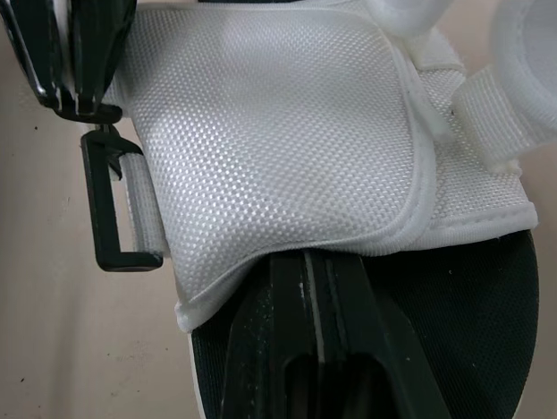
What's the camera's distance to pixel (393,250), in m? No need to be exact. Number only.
0.08

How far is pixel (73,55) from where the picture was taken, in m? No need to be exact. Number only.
0.07

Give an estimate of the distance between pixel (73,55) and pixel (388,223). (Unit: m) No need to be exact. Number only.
0.07

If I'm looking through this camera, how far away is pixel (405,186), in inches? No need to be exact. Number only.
3

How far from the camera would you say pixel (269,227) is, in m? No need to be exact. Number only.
0.07

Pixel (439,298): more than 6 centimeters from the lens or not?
yes

